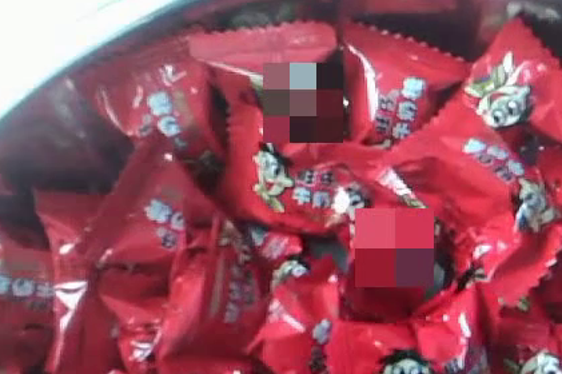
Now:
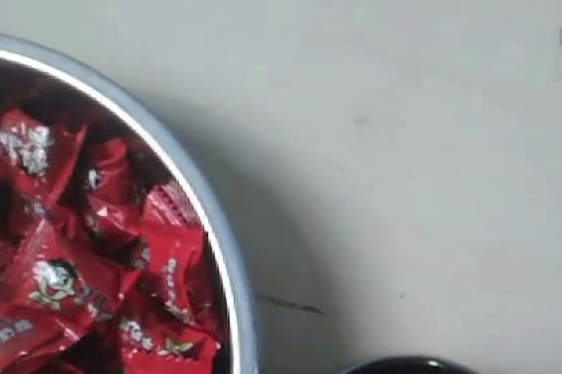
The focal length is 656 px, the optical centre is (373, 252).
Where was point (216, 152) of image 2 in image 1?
out of view
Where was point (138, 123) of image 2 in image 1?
out of view
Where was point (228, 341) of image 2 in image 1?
out of view
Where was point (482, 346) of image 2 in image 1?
out of view
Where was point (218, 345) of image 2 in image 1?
out of view
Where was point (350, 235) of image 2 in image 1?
out of view
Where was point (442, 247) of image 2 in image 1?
out of view
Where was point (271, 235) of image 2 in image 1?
out of view
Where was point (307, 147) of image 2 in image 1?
out of view
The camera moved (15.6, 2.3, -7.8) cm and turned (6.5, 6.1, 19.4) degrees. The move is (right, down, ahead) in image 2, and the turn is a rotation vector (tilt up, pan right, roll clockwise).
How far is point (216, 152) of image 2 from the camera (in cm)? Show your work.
Match in image 1: out of view, so can't triangulate
Depth ≈ 24.9 cm
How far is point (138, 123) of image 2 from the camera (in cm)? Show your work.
Match in image 1: out of view, so can't triangulate
Depth ≈ 21.2 cm
